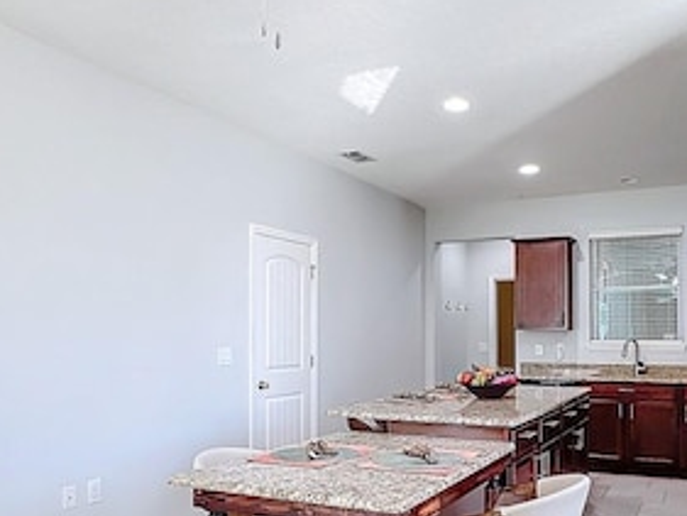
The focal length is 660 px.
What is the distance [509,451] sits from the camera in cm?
270

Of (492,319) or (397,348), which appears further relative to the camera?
(492,319)

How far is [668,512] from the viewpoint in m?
4.44

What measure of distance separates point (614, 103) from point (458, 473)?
2860 mm

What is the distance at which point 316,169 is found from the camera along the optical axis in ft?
18.7

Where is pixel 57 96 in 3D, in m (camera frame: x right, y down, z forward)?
(-1.43, -0.79, 3.66)

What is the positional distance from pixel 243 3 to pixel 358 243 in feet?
10.8

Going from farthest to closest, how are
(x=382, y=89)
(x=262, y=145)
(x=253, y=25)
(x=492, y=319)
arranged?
(x=492, y=319) → (x=262, y=145) → (x=382, y=89) → (x=253, y=25)

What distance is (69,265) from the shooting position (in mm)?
3620

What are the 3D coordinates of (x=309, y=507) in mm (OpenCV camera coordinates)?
(-103, 816, 2080)

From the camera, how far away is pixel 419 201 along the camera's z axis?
23.8 ft

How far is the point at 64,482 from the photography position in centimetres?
347

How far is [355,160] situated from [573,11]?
2.80 metres

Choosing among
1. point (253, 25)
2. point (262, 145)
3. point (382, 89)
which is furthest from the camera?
point (262, 145)

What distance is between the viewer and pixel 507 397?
13.4 feet

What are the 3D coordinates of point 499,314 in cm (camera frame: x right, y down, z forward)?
(226, 83, 918)

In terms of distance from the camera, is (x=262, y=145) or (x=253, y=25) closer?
(x=253, y=25)

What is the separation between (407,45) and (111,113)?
1.69 m

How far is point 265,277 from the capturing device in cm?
498

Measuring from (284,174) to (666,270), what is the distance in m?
3.81

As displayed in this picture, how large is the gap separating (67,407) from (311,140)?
8.56 ft

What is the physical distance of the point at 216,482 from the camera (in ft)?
7.36

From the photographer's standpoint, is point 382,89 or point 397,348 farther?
point 397,348
